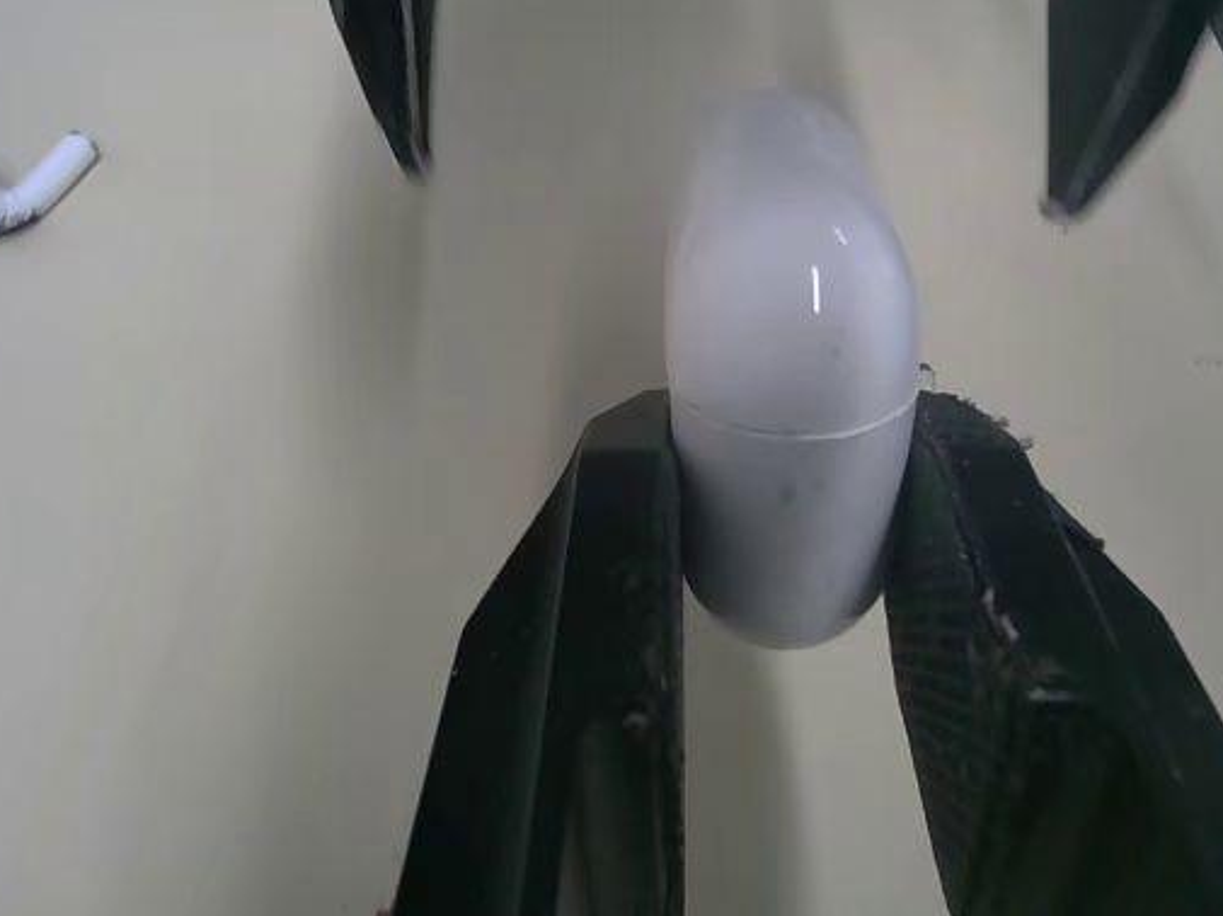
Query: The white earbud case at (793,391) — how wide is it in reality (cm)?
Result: 2.0 cm.
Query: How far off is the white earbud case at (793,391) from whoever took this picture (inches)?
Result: 2.7 in.
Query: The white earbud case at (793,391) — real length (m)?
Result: 0.051 m.
